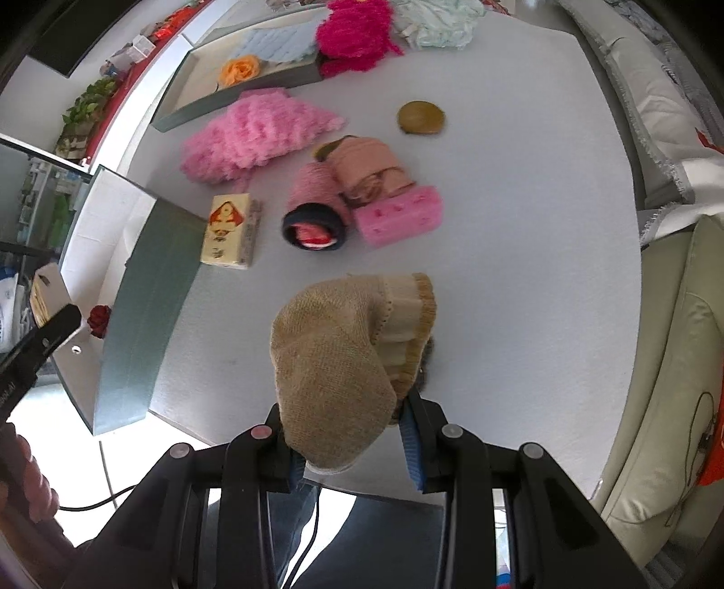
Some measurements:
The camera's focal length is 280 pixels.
the depth at point [386, 93], in mm? Just the number.
Answer:
254
How long would a straight line from point [386, 93] to point [331, 353] be, in mm? Just the number.
Answer:
323
How far off is point [126, 215] from whoever took this picture, in mm? Just the number.
Answer:
307
How far from the camera would you say point [375, 268] is, in mm? Just the number.
Answer:
248
Give an estimate of the distance between point [235, 507] and point [331, 257]. [mm] Just the number.
Answer:
229
